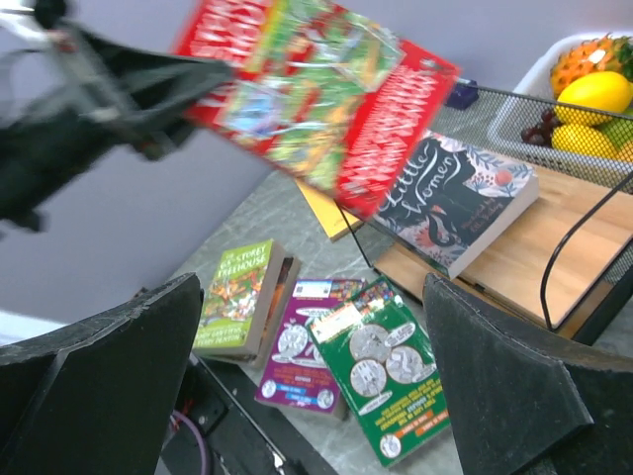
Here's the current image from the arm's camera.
Work out how far left or right the purple book near (298,381) is from the claw.
a) left: 3.1cm
b) right: 3.1cm

a

Could you tell me how far to the left or right the green book near (372,343) is from the fingers?
a) left: 6.6cm
b) right: 6.6cm

b

